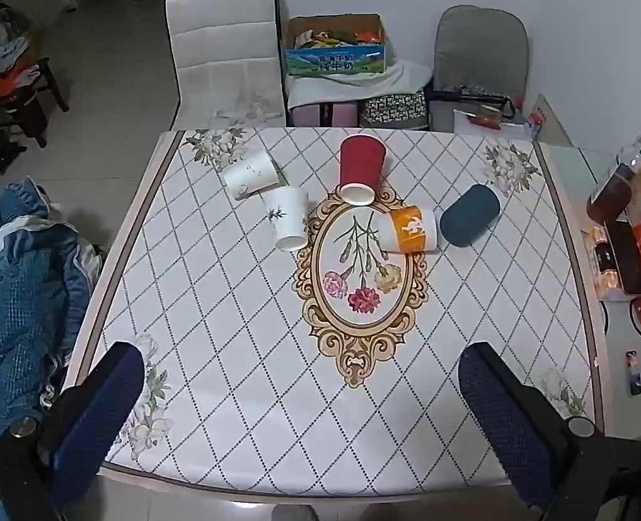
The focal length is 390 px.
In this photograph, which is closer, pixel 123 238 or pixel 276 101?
pixel 123 238

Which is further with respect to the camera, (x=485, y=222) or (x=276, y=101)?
(x=276, y=101)

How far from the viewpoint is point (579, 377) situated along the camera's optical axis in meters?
0.523

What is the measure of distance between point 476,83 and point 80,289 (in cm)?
158.6

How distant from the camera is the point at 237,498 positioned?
18.93 inches

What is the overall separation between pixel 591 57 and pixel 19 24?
4.186 meters

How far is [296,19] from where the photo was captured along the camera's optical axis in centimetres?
126.0

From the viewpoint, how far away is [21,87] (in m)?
1.560

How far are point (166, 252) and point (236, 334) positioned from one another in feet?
0.683

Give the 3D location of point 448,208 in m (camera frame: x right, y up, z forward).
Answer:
(0.225, 0.089, 0.648)

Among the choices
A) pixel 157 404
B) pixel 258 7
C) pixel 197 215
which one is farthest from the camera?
pixel 258 7

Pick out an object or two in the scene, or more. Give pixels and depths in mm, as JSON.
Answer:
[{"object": "teal cup", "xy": [469, 213], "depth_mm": 624}, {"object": "table", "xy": [233, 370], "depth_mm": 546}, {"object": "orange cup", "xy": [410, 230], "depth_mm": 596}, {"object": "red cup", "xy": [360, 168], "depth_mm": 667}]

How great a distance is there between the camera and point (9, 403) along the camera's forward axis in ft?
2.492

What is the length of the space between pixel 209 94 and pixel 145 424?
4.071 feet

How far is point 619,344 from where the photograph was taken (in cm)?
54.9

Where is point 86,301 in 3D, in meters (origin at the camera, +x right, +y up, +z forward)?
(-0.690, -0.133, 0.990)

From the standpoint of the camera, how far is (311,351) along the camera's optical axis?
0.565m

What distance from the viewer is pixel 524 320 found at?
58.4 cm
